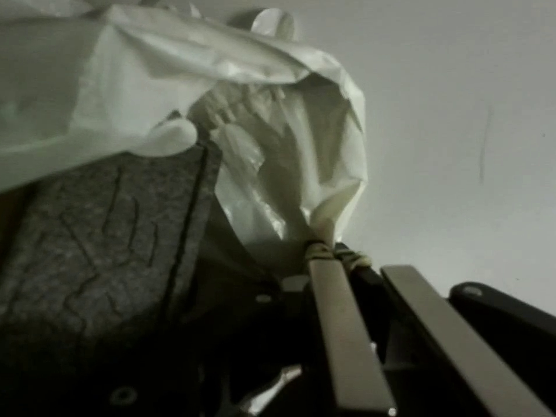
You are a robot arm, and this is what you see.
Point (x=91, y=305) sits 0.101 m from the camera.
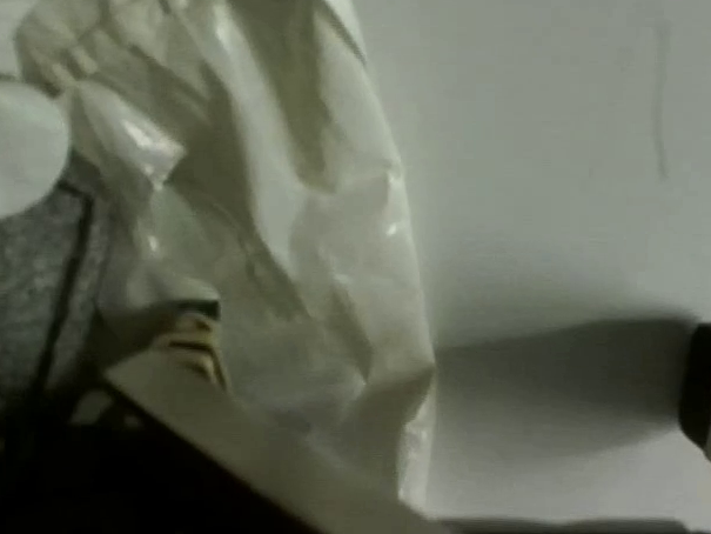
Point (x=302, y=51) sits 0.140 m from the camera.
